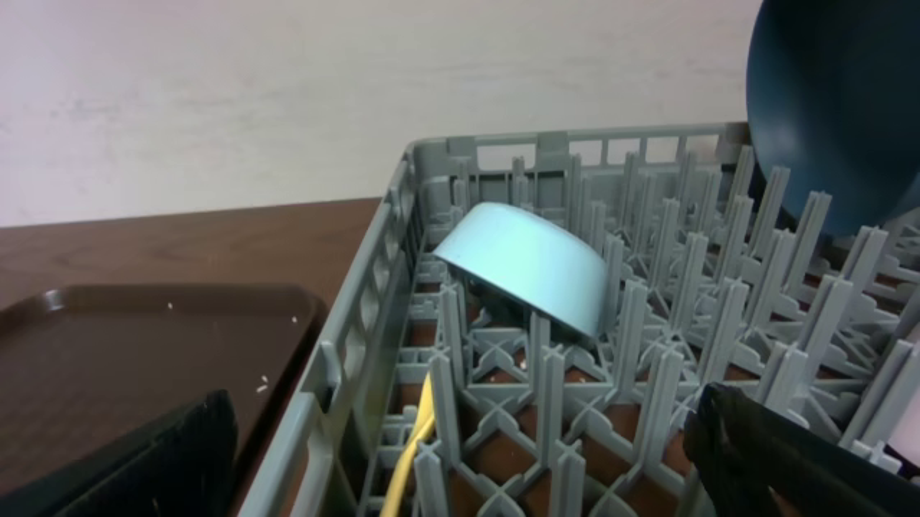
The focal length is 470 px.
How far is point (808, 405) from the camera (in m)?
0.274
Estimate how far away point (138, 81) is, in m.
0.534
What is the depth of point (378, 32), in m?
0.517
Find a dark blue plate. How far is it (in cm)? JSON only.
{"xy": [843, 99], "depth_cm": 35.6}
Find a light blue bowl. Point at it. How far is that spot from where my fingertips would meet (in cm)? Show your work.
Where the fingertips would meet: pixel (454, 427), depth ≈ 9.5 cm
Light blue bowl: pixel (525, 266), depth ≈ 25.7 cm
Ahead = object depth - fingertip depth = 25.7 - 9.5 = 16.2 cm
Right of the fingertips ≈ 3.9 cm
Down from the fingertips ≈ -2.9 cm
Distance = √(ahead² + right² + down²) = √(16.2² + 3.9² + (-2.9)²) = 16.9 cm
